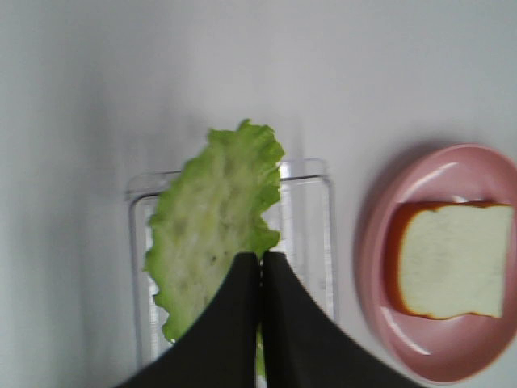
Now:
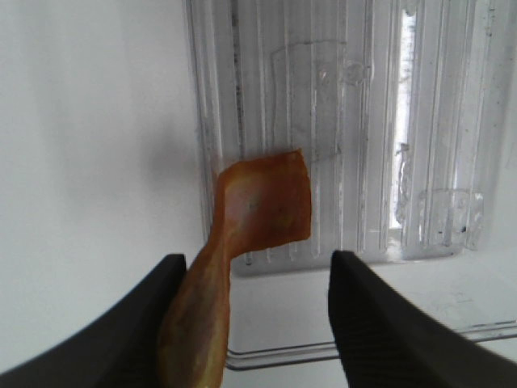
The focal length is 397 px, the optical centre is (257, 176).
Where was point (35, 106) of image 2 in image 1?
[34, 355]
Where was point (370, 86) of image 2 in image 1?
hidden
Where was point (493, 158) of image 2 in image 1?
hidden
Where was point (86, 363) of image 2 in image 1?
on the gripper
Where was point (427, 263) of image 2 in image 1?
out of view
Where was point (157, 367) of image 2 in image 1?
on the gripper
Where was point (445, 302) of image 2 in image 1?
out of view
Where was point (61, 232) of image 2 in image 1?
out of view
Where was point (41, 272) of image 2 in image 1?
out of view
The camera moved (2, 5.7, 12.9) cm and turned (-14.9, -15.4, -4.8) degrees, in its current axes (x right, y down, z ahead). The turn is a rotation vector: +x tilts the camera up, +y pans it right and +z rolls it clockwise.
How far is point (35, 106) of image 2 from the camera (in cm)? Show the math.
In image 1: (34, 355)
Lens distortion: small
With the camera's turn undone = (34, 355) rotated by (14.9, 15.4, 4.8) degrees = (161, 218)
Shift in x = 161 - 35 = 126 px
Pixels from centre = 161 - 257 = -96 px
Depth = (focal length * move right - pixels from centre * move ahead) / shift = (397 * 2 - (-96) * 12.9) / 126 = (794 - (-1238.4)) / 126 = 2032.4 / 126 = 16.1 cm
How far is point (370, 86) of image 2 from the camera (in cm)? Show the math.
In image 1: hidden, so can't triangulate
Depth ≈ 17.6 cm
